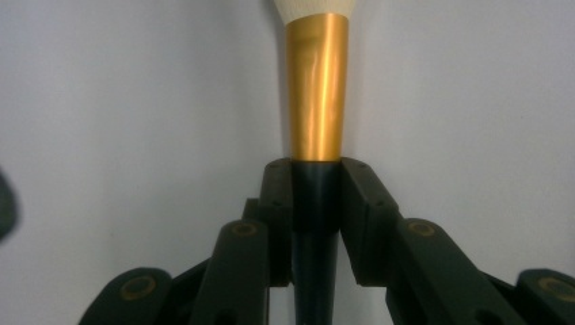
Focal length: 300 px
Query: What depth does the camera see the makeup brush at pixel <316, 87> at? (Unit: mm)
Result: 80 mm
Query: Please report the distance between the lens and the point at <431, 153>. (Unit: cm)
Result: 10.8 cm
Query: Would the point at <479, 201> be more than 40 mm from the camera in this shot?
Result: yes
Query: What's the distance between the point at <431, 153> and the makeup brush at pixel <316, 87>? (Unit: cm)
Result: 5.6 cm
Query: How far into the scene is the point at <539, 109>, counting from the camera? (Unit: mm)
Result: 108 mm
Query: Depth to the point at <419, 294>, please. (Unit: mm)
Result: 54 mm
